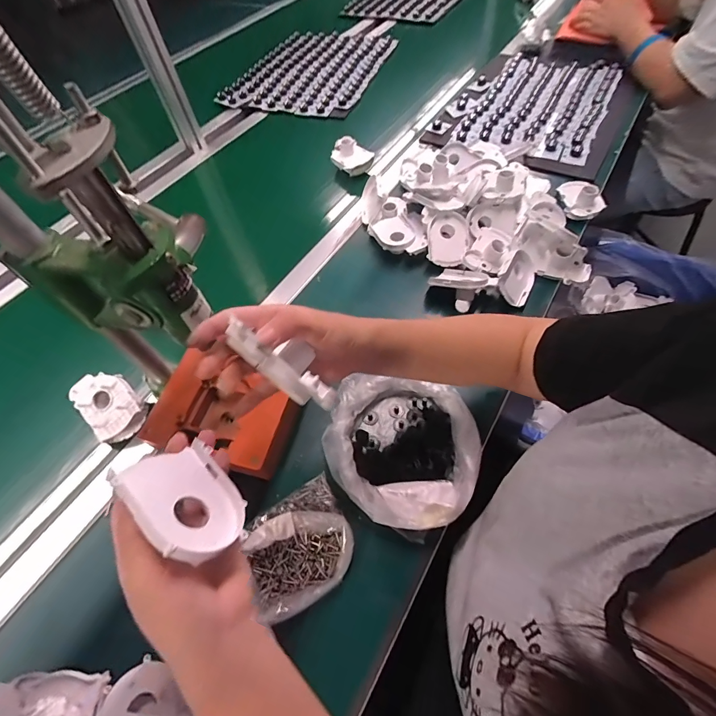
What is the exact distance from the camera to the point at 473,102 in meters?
0.829

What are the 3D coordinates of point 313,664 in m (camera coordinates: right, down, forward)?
(-0.040, 0.277, 0.334)

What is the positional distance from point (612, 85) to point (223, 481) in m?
1.091

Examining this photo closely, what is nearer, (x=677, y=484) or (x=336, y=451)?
(x=677, y=484)

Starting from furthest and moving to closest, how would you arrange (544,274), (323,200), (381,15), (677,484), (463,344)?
(381,15)
(323,200)
(544,274)
(463,344)
(677,484)

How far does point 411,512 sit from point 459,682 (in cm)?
13.4

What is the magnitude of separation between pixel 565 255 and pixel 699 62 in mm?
538

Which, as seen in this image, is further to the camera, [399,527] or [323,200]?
[323,200]

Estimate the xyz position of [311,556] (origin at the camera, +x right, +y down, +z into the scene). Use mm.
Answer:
(-49, 211, 393)

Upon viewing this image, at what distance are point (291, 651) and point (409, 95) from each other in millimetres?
1399

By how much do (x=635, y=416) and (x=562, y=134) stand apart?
722 millimetres

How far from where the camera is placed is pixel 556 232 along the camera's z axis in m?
0.527

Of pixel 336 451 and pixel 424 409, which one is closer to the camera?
pixel 336 451

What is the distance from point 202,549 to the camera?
0.217 meters

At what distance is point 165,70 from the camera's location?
0.710 meters

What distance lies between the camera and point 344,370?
0.320m

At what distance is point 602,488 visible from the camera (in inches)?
10.00

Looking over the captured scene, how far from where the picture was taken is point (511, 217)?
0.614 metres

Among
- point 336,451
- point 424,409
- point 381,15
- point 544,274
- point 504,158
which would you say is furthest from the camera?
point 381,15

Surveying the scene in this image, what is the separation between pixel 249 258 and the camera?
3.517 feet

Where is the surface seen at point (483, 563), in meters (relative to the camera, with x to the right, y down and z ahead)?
(0.116, 0.190, 0.341)

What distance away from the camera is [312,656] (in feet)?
1.109

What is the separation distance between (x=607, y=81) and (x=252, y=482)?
3.517ft
